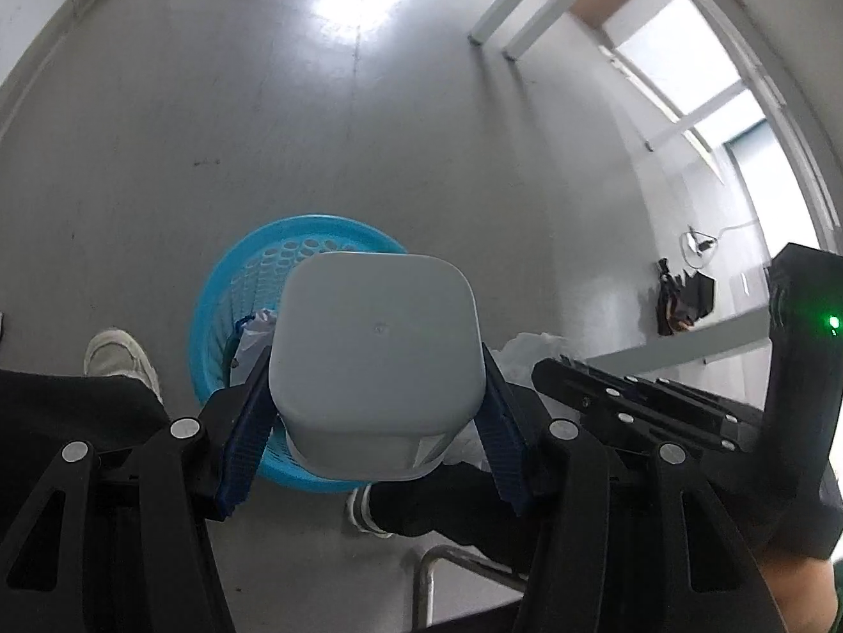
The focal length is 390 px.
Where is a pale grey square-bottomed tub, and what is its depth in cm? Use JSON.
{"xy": [375, 347], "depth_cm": 9.1}
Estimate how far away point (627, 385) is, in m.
0.156
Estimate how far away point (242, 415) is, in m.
0.083
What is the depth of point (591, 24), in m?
1.936
